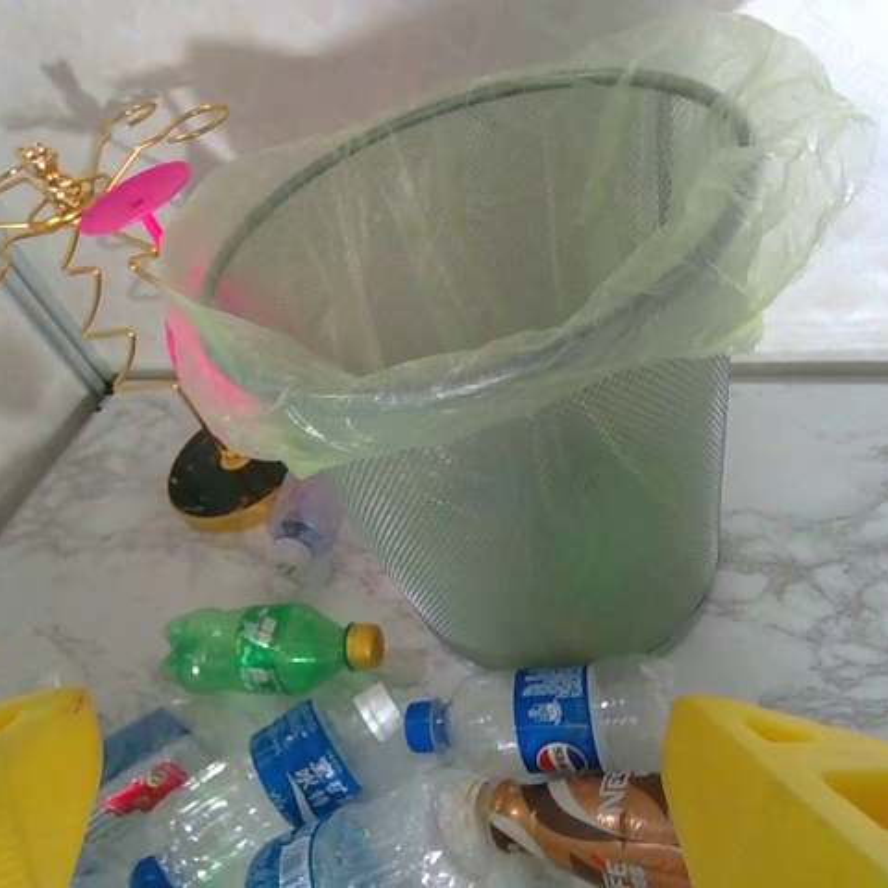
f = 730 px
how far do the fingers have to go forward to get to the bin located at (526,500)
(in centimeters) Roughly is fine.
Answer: Approximately 20 cm.
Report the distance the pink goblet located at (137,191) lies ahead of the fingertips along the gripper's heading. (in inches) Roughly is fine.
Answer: 15 in.
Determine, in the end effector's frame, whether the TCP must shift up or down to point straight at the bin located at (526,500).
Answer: Move down.
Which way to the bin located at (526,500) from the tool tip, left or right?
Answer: Right, judging by the image.
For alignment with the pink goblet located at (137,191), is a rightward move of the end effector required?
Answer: no
